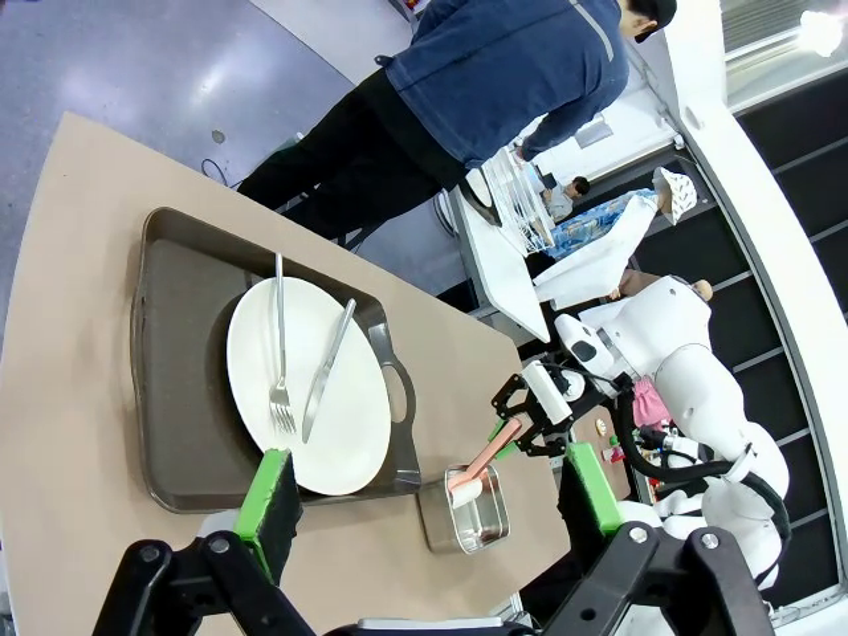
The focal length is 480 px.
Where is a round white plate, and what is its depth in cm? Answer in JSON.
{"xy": [342, 456], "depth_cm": 52.4}
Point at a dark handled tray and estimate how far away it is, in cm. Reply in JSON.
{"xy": [202, 456], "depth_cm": 38.3}
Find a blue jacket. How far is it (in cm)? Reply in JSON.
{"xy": [486, 65], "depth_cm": 99.6}
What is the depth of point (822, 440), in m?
2.780
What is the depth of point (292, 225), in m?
0.633
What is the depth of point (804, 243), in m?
3.100
